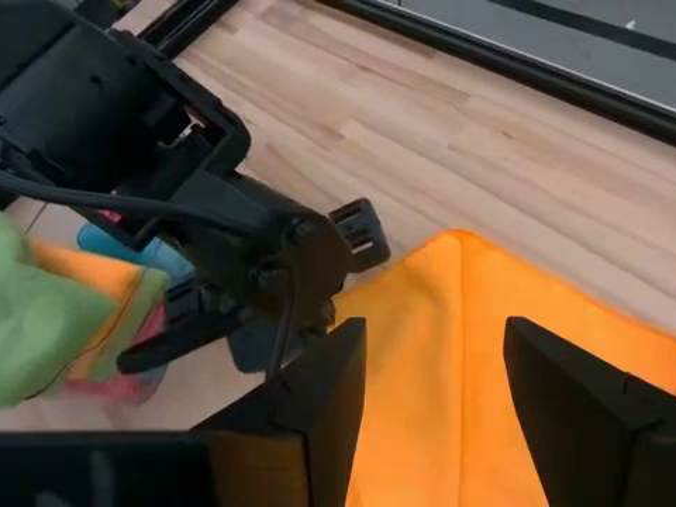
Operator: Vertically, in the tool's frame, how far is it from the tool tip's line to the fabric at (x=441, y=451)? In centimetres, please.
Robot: down: 20.8
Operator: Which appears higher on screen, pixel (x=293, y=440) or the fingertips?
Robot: The fingertips.
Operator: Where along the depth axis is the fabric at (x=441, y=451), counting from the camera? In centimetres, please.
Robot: 35.1
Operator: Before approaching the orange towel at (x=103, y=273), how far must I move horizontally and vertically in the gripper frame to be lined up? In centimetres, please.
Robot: left: 25.8; down: 9.1
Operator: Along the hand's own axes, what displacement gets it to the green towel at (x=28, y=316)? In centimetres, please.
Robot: left: 28.6; down: 10.4; forward: 20.3
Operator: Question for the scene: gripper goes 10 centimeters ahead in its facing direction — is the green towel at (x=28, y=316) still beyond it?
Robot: Yes.
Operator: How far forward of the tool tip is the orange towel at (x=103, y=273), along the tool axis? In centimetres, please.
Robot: 25.4
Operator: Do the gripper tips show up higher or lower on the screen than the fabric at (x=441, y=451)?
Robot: Higher.
